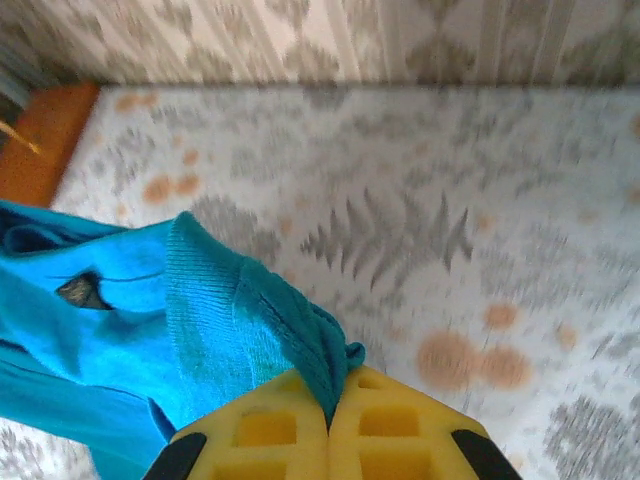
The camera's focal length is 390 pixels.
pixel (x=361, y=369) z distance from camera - 8.7 cm.
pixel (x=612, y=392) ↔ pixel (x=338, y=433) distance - 29.0 cm.
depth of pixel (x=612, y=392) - 26.4 cm.
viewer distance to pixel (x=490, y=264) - 32.0 cm.
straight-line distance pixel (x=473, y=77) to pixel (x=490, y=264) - 19.8 cm.
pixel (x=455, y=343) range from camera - 30.4 cm.
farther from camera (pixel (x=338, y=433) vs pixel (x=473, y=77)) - Pixel (x=473, y=77).
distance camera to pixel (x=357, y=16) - 36.6 cm.
